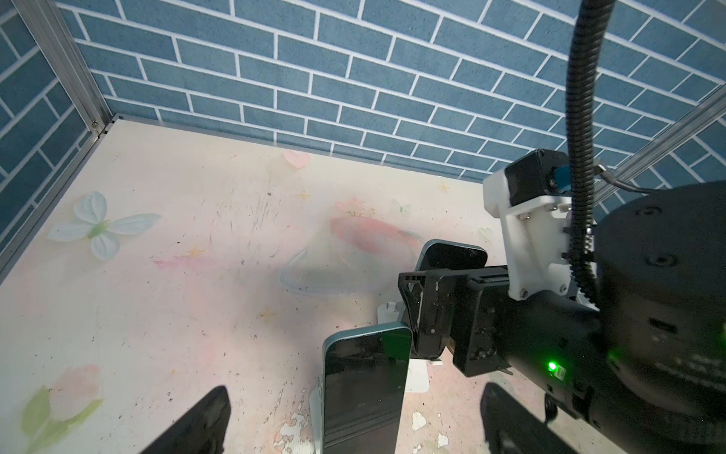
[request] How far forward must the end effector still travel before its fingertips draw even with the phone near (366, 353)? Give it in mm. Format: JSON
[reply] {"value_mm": 67}
